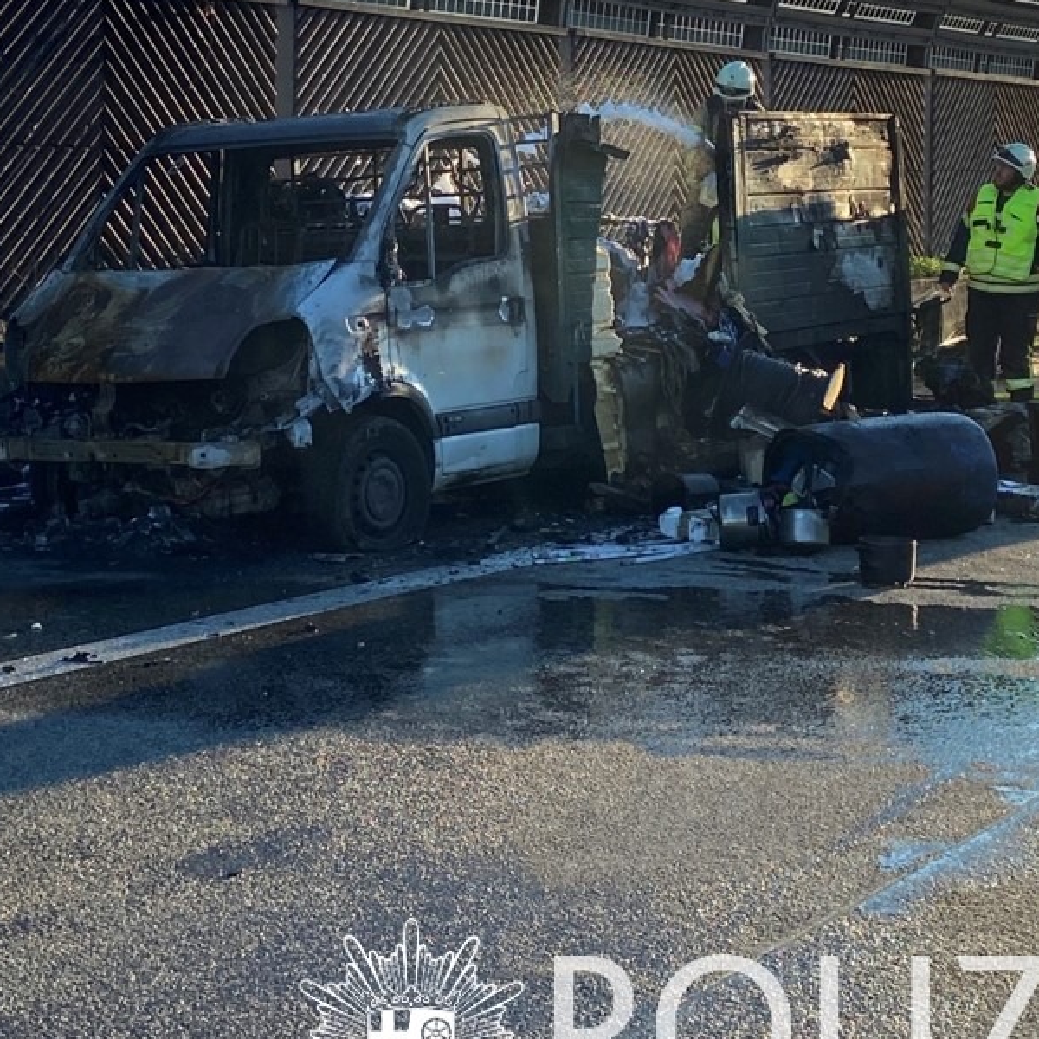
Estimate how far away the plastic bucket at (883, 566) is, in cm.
837.5
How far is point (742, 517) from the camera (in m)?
9.227
